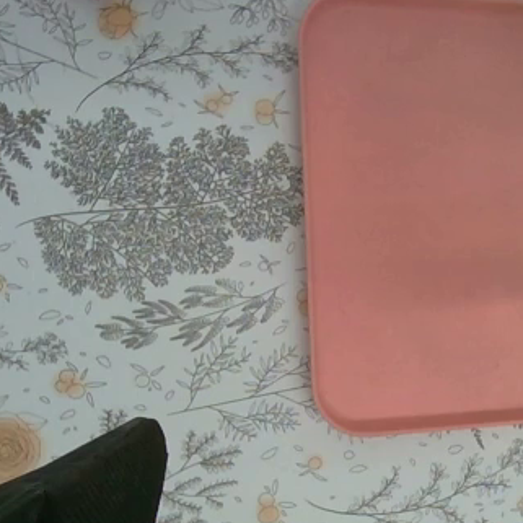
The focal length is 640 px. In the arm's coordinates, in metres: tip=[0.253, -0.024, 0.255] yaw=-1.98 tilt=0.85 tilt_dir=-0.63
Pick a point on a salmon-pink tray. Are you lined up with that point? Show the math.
Salmon-pink tray: pixel (474, 139)
Spot straight below the gripper: (264, 365)
Offset right in the image ~ 0.135 m
Offset up in the image ~ 0.144 m
Image right, in the arm's axes = (cos(yaw), sin(yaw)) = (cos(-1.98), sin(-1.98)) = (-0.398, -0.917)
Image up, in the arm's axes = (-sin(yaw), cos(yaw)) = (0.917, -0.398)
Move = offset right * image right + offset up * image up = 0.135 * (-0.398, -0.917) + 0.144 * (0.917, -0.398) = (0.078, -0.181) m
New position = tip + move = (0.253, -0.024) + (0.078, -0.181) = (0.331, -0.205) m
Distance to move = sqrt(0.078**2 + (-0.181)**2) = 0.197 m
Lined up (within 0.02 m)? 0.197 >= 0.02, so no
